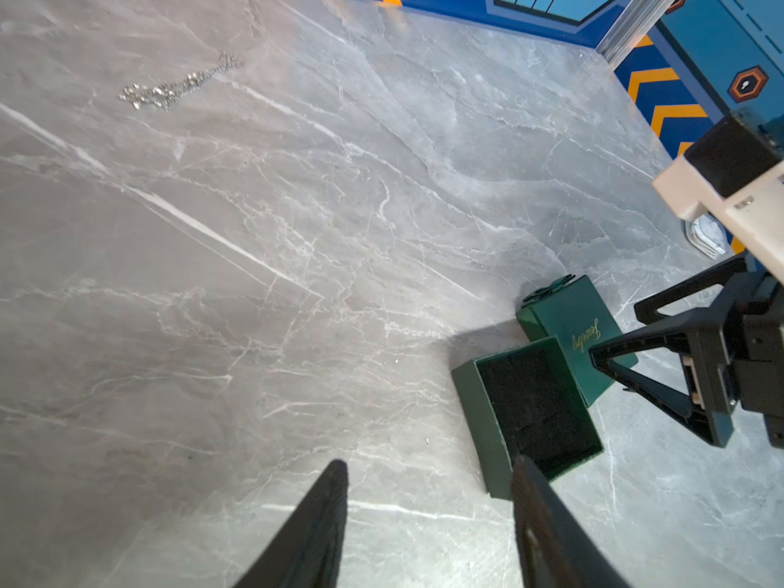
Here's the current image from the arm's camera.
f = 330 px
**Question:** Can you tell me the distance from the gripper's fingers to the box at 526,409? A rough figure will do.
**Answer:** About 16 cm straight-line.

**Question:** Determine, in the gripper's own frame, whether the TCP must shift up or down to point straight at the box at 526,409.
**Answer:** It's down in the gripper's frame.

